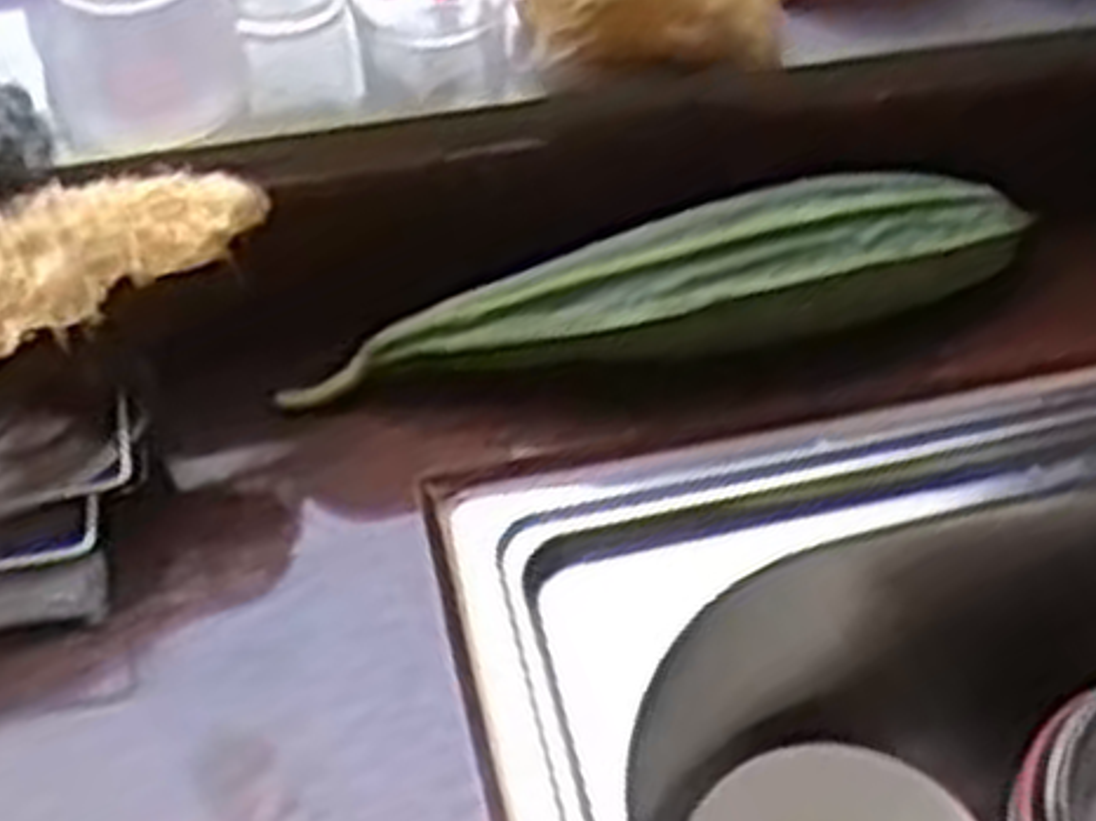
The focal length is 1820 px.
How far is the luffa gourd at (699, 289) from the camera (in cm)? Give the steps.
Endpoints: (274, 397), (1026, 210)
True size ≈ 29.5 cm
Size in pixels = sqrt((1026 - 274)^2 + (397 - 210)^2) = 775 px
Distance from the camera = focal length * true size / size in pixels = 1820 * 29.5 / 775 = 69.3 cm
